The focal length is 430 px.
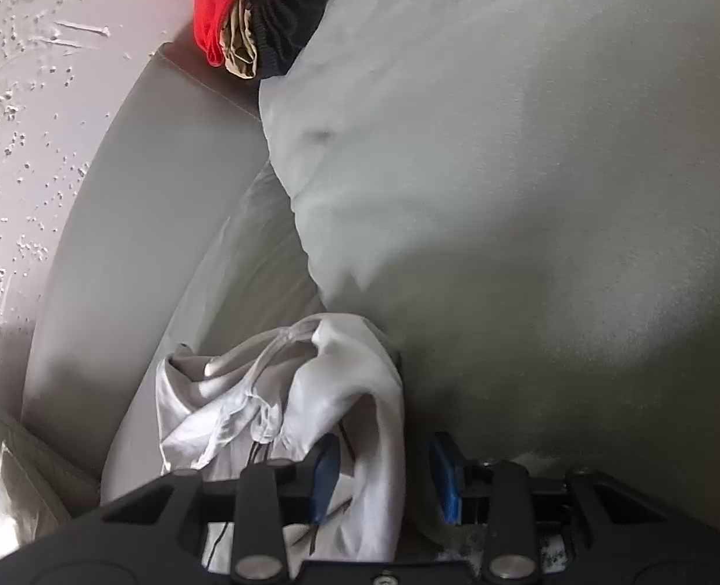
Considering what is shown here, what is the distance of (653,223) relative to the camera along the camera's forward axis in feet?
0.304

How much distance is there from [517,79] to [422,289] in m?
0.090

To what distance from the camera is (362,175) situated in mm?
229

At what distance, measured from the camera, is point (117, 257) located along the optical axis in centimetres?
62.6

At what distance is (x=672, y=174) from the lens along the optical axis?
89 millimetres

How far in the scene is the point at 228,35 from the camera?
1.354ft

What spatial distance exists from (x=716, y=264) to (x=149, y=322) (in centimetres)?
74.0

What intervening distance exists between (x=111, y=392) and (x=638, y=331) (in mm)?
878

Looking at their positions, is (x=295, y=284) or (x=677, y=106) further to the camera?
(x=295, y=284)

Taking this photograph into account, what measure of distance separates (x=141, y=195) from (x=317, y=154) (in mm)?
419

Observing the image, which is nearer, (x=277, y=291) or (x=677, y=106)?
(x=677, y=106)

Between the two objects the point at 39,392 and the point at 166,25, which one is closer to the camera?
the point at 166,25

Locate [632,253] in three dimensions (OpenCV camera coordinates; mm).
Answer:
(71, -12, 97)

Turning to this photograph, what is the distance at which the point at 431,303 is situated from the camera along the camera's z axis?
0.538 ft

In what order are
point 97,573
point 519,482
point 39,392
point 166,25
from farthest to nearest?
point 39,392 → point 166,25 → point 519,482 → point 97,573

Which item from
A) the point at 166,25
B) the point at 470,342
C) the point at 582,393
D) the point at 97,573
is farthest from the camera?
the point at 166,25

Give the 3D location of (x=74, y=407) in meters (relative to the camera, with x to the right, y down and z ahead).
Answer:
(-0.632, 0.228, 0.772)

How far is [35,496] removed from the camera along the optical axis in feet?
2.194

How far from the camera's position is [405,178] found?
18.9 centimetres

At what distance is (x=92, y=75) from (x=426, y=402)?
29.56 inches

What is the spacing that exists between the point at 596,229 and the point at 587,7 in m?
0.091

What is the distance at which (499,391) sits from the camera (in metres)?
0.129

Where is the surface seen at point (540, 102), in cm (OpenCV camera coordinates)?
(6.0, -6.7, 12.9)
